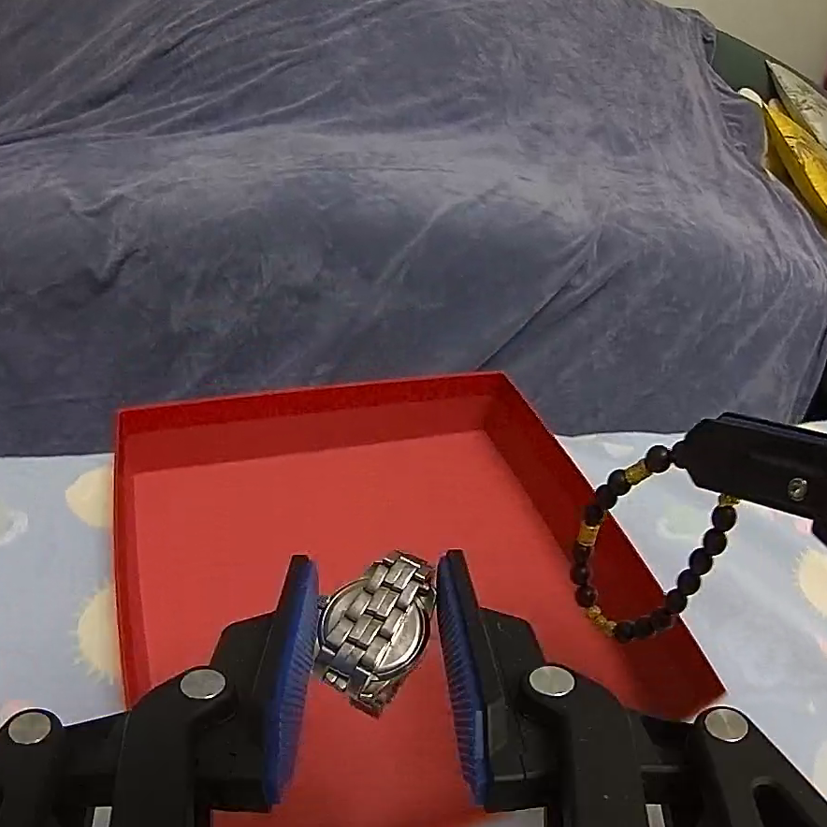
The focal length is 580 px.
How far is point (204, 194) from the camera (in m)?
0.694
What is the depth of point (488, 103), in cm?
100.7
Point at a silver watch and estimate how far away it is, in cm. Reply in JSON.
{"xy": [376, 622], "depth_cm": 11.5}
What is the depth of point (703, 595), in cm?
30.3
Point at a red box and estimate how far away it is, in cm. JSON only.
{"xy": [344, 474], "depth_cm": 34.9}
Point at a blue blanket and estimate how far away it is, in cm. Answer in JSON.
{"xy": [272, 150], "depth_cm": 80.3}
